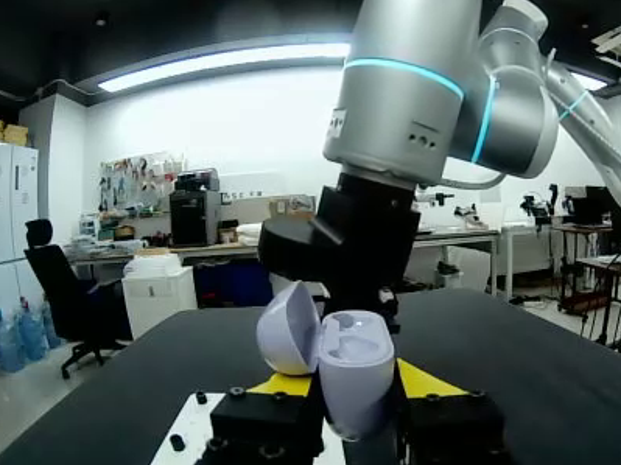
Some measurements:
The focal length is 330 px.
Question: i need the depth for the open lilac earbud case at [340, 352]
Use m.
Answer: Approximately 0.10 m.

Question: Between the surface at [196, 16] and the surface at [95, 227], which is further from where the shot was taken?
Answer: The surface at [95, 227].

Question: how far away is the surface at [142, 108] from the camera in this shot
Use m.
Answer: Approximately 3.20 m.

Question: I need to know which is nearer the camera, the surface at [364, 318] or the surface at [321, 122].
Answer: The surface at [364, 318].

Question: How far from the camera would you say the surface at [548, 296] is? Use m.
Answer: Approximately 2.63 m.

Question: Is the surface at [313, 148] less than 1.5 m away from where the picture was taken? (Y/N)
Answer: N.

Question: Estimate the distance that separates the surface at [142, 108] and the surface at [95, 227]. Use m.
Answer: Approximately 1.40 m.

